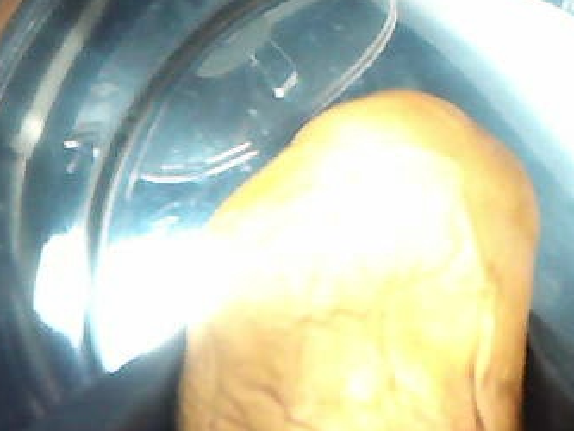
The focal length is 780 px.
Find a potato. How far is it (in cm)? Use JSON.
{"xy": [352, 388], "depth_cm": 8.8}
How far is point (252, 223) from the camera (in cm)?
9.8
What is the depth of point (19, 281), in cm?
15.2
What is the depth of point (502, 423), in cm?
9.4
